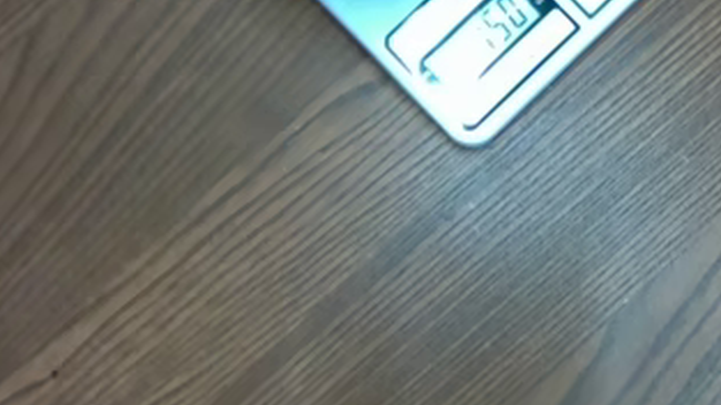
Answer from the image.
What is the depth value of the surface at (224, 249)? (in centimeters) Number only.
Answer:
35.7
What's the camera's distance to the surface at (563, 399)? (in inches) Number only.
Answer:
12.4
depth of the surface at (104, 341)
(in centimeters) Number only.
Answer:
36.4
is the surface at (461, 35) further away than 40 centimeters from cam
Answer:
no
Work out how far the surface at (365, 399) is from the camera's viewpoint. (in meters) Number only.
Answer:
0.335
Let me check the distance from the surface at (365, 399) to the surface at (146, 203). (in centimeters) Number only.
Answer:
13.5
